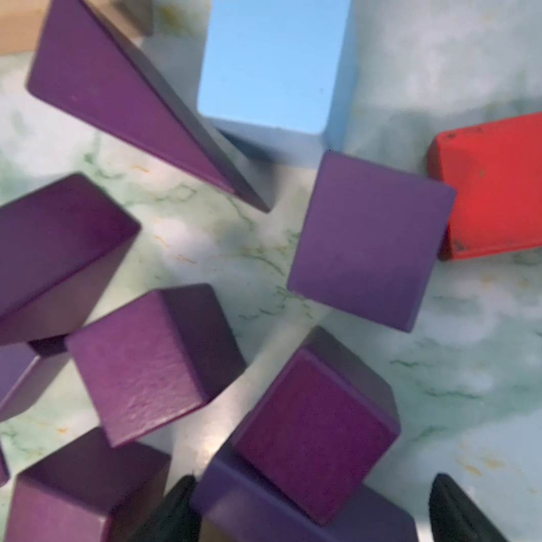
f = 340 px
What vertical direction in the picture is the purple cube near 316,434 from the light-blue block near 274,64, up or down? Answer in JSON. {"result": "down"}
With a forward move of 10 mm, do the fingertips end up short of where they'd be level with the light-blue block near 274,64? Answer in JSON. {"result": true}
